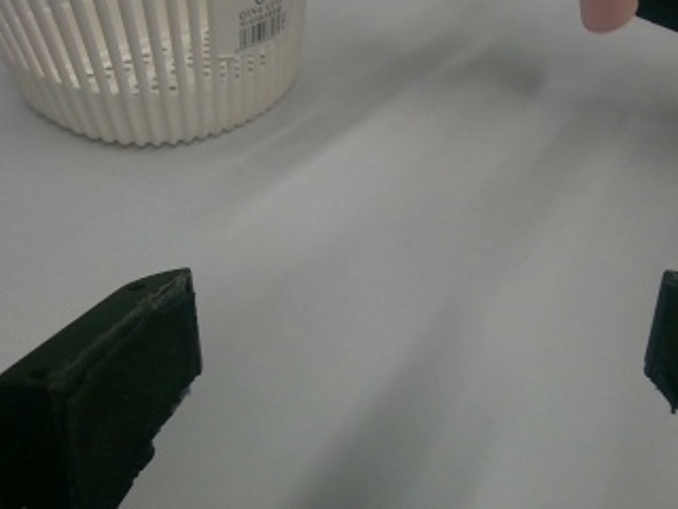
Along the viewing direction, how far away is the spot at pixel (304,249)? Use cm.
approx. 21.0cm

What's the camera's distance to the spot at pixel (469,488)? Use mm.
approx. 152mm

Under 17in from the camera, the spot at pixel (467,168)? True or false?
true

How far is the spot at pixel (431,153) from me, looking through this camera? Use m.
approx. 0.267m

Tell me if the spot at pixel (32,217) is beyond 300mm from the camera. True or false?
false

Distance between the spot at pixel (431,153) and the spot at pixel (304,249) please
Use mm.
approx. 106mm

